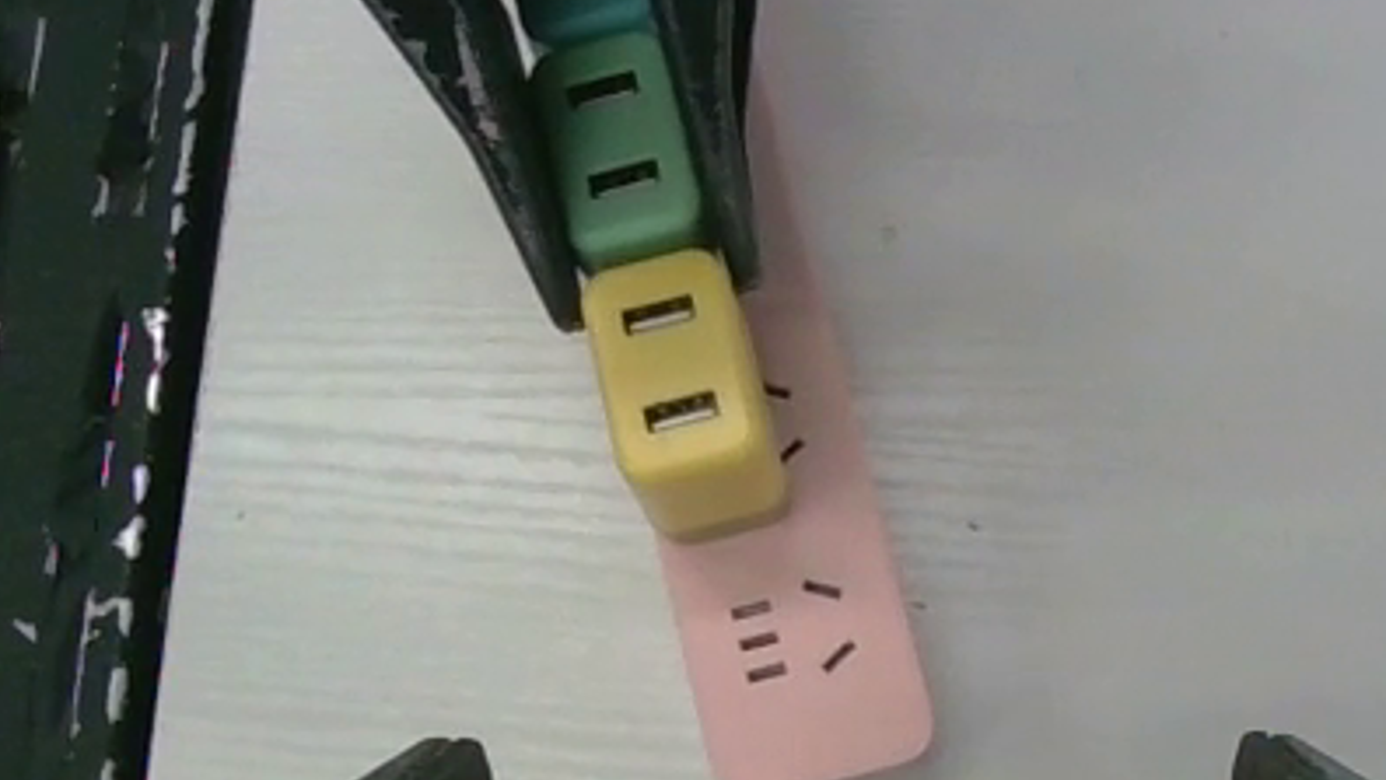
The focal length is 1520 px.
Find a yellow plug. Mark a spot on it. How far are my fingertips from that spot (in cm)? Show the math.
Where the fingertips would meet: pixel (854, 764), depth ≈ 15.0 cm
Yellow plug: pixel (687, 414), depth ≈ 25.7 cm
Forward = object depth - fingertip depth = 25.7 - 15.0 = 10.7 cm
Right of the fingertips ≈ -2.9 cm
Down from the fingertips ≈ -4.7 cm
Total distance = sqrt(forward^2 + right^2 + down^2) = sqrt(10.7^2 + (-2.9)^2 + (-4.7)^2) = 12.0 cm
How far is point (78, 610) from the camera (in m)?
0.32
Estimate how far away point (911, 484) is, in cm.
32.8
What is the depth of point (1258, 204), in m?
0.34
